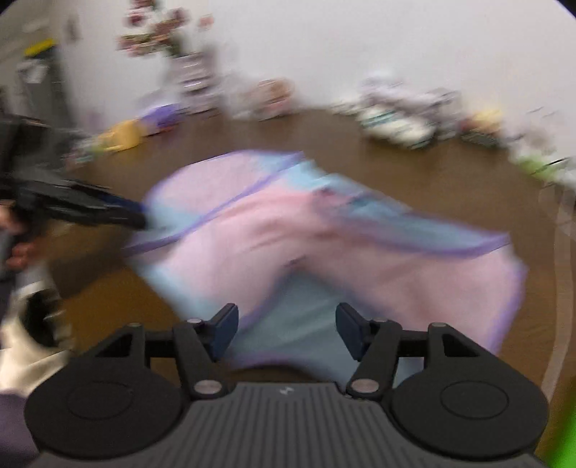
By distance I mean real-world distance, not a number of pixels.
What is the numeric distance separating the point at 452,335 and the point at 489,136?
492mm

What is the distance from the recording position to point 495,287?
17.7 cm

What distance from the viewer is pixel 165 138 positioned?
63.4 cm

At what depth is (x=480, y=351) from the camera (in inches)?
2.52

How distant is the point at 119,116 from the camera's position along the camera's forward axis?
1.527 metres

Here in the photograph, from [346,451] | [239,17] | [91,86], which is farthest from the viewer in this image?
[91,86]

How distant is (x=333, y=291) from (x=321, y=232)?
70mm

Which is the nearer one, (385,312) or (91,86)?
(385,312)

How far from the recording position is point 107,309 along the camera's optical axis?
0.774ft

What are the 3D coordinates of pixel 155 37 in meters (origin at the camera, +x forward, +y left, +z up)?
(0.626, 0.455, 0.706)

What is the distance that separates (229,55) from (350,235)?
0.893 meters

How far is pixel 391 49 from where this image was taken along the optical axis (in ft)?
1.674

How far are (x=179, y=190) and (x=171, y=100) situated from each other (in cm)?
63.7

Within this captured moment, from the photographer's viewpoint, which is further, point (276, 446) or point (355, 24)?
point (355, 24)

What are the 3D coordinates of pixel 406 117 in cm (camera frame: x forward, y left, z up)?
(39.9, -20.3, 22.0)

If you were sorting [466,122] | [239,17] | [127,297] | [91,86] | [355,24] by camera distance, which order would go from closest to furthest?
[127,297] → [466,122] → [355,24] → [239,17] → [91,86]

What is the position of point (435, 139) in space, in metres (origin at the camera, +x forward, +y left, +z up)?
(0.378, -0.244, 0.176)

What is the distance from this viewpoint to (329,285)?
21.5 cm

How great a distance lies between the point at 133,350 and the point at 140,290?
21.1 cm

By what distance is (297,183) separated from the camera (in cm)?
32.8

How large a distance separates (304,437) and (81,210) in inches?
8.49

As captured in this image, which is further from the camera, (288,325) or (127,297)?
(127,297)

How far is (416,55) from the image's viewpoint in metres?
0.484
